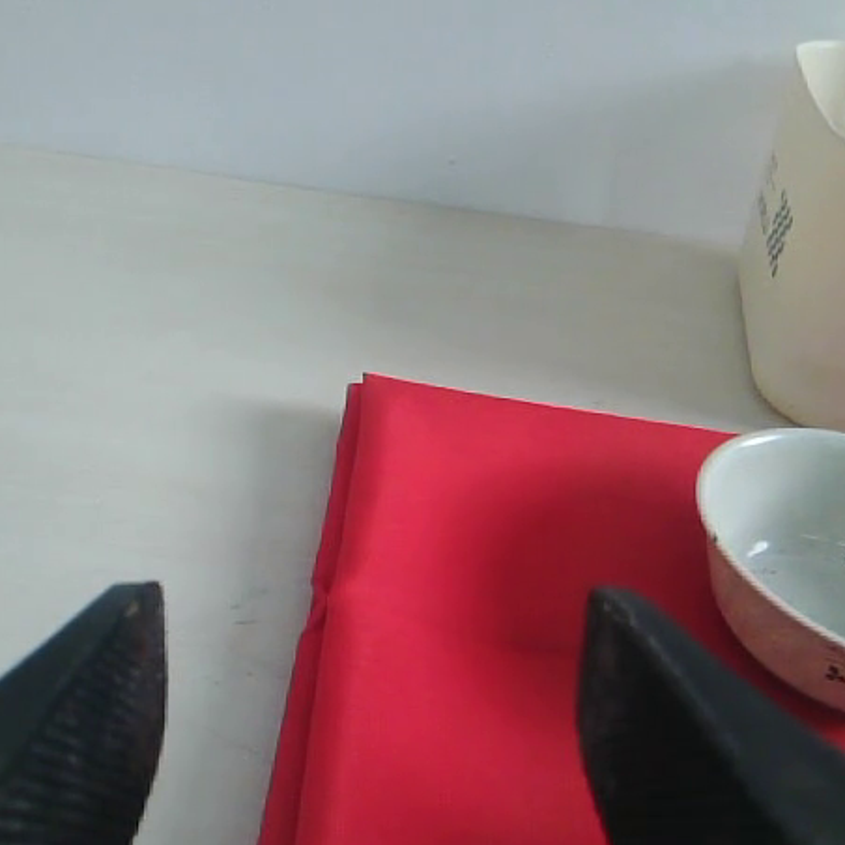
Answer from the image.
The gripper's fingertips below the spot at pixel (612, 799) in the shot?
no
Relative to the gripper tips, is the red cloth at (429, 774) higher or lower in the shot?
lower
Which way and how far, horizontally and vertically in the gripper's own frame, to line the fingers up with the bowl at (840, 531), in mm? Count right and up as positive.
189, -109
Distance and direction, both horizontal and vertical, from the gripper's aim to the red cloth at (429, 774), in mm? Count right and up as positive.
15, -135
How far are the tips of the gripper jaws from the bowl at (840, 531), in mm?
321
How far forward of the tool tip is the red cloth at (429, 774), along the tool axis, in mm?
126
